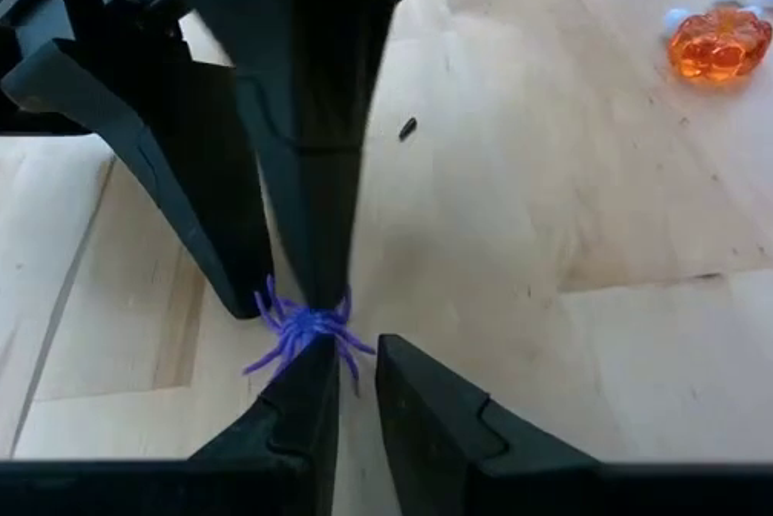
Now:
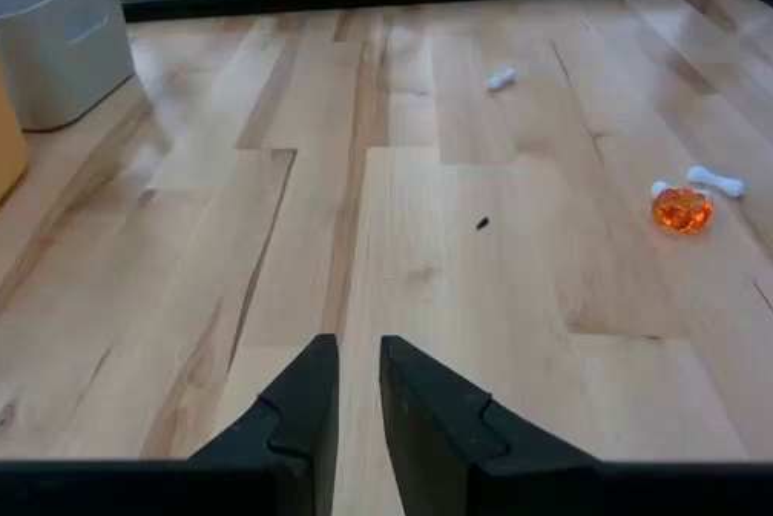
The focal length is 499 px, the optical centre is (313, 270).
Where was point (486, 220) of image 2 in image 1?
[413, 123]
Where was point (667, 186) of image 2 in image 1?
[690, 13]
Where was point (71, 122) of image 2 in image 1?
out of view
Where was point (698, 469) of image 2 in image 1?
on the gripper
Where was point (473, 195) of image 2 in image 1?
[390, 87]
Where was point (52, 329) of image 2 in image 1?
out of view
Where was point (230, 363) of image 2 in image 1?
[14, 445]
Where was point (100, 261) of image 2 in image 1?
out of view
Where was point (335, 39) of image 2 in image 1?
out of view
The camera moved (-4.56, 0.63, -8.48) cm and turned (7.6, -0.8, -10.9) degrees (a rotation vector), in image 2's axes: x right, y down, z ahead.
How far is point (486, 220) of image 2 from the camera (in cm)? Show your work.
In image 1: (413, 123)
Lens distortion: small
With the camera's turn undone = (413, 123) rotated by (-7.6, 0.8, 10.9) degrees = (437, 213)
Shift in x = 437 - 486 = -49 px
Pixels from centre = 437 - 313 = 124 px
Depth = (focal length * move right - pixels from centre * move ahead) / shift = (499 * (-4.56) - 124 * (-8.48)) / (-49) = (-2275.44 - (-1051.52)) / (-49) = -1223.92 / (-49) = 25.0 cm
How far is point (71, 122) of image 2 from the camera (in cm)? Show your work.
In image 1: out of view, so can't triangulate
Depth by eye: about 37.9 cm
